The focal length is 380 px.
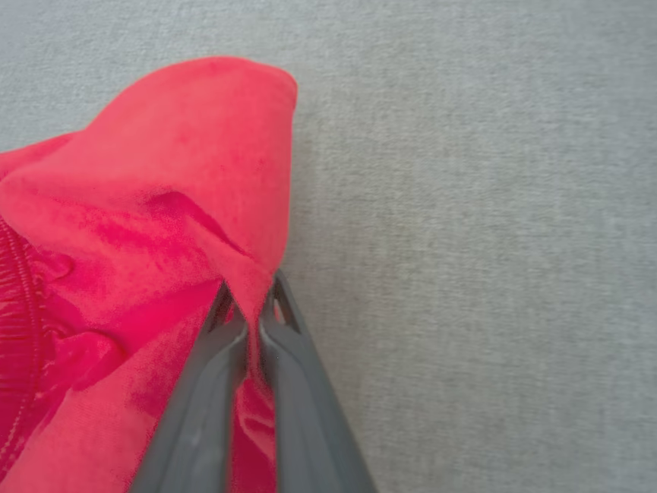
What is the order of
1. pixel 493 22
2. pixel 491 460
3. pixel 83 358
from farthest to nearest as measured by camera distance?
pixel 493 22 > pixel 491 460 > pixel 83 358

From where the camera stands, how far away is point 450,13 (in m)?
0.172

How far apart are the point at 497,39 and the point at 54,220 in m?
0.186

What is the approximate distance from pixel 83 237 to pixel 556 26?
202 millimetres

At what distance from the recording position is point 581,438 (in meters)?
0.131

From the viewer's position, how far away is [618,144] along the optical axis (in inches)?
5.95

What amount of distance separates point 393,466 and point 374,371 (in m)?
0.031

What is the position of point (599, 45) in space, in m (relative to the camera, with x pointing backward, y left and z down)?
(-0.163, -0.110, -0.082)

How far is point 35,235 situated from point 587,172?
0.191m

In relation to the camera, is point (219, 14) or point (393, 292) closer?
point (393, 292)

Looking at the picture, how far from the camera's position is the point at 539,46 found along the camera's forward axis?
164mm

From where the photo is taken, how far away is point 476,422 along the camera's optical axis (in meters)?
0.132

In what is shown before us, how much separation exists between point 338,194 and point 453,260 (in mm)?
48

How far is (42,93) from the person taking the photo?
0.172 metres

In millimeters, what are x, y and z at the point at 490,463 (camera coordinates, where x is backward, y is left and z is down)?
(-130, -52, 70)

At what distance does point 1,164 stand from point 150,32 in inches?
4.22

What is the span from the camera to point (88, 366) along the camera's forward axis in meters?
0.110

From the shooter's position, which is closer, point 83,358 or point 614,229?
point 83,358

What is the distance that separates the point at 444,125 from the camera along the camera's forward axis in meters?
0.155

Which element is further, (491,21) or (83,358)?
(491,21)

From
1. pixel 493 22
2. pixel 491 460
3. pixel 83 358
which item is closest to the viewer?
pixel 83 358

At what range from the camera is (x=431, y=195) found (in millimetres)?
149

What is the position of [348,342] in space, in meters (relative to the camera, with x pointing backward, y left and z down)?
(-0.138, -0.007, 0.034)
